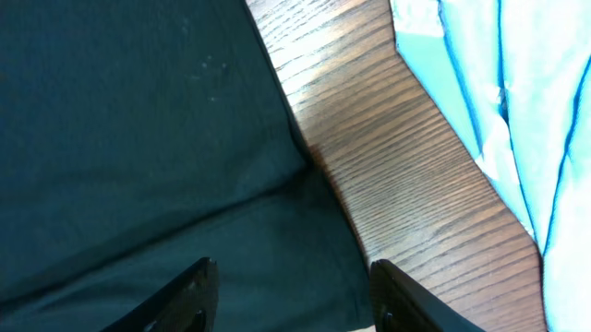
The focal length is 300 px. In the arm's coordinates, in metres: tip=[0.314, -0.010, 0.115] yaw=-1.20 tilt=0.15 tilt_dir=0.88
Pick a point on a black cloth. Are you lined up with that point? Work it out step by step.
Black cloth: at (159, 174)
Going straight down, the gripper lands at: (306, 163)
Gap right in the picture ≈ -0.111 m
Gap up in the picture ≈ -0.013 m
Picture right, in the arm's axes = (cos(yaw), sin(yaw)) = (cos(-1.20), sin(-1.20)) = (0.362, -0.932)
Picture up, in the arm's axes = (-sin(yaw), cos(yaw)) = (0.932, 0.362)
Move = gap right × picture right + gap up × picture up = -0.111 × (0.362, -0.932) + (-0.013) × (0.932, 0.362) = (-0.052, 0.099) m
Target = tip + move = (0.314, -0.010) + (-0.052, 0.099) = (0.262, 0.089) m
Length of the move = √((-0.052)² + 0.099²) = 0.112 m
Lined up (within 0.02 m)? 0.112 ≥ 0.02, so no
